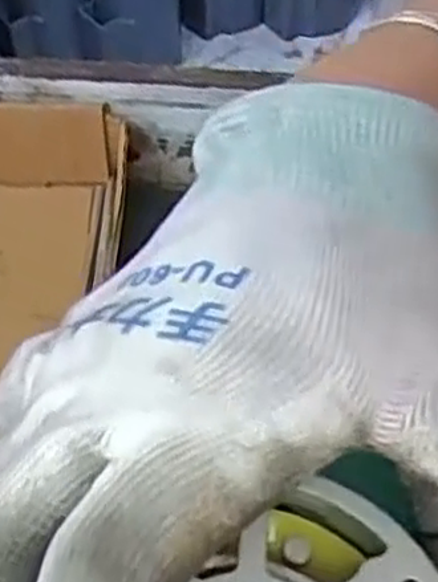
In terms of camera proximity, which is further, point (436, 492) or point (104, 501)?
point (436, 492)

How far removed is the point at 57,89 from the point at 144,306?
365 mm

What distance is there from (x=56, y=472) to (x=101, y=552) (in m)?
0.02

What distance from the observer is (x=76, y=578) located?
0.469ft

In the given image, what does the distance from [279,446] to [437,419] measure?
36mm

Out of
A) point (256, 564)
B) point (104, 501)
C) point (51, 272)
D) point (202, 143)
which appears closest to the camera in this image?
point (104, 501)

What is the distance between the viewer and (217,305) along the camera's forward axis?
17.3 cm

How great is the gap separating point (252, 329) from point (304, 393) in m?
0.01

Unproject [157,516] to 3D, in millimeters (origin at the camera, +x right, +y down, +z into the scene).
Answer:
(-10, 37, 149)

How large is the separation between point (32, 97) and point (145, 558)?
413mm

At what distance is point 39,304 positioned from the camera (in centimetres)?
50.2

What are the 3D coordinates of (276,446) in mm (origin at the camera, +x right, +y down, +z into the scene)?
(10, 27, 162)

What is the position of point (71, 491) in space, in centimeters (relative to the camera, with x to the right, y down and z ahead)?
(-2.6, 3.6, 16.3)

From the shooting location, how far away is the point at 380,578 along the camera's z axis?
0.17 meters

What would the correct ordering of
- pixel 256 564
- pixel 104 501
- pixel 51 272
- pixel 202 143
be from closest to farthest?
pixel 104 501 < pixel 256 564 < pixel 202 143 < pixel 51 272

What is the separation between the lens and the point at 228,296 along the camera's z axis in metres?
0.17

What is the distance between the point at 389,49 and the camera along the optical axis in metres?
0.25

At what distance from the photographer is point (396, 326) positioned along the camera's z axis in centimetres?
18.1

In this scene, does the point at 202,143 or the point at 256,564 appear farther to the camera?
the point at 202,143

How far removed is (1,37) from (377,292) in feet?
2.53

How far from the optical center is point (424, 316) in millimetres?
184

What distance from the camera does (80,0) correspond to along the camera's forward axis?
0.86 m

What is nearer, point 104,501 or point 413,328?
point 104,501
